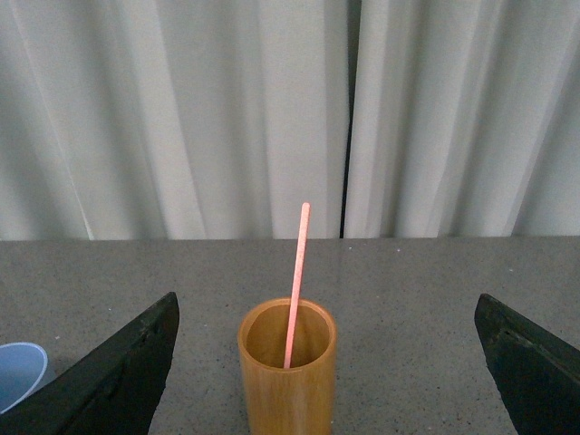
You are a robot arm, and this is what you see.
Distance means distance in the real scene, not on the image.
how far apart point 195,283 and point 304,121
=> Roughly 30.1cm.
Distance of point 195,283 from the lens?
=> Roughly 56.1cm.
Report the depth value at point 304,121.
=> Roughly 55.4cm.
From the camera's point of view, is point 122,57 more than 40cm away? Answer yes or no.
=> Yes.
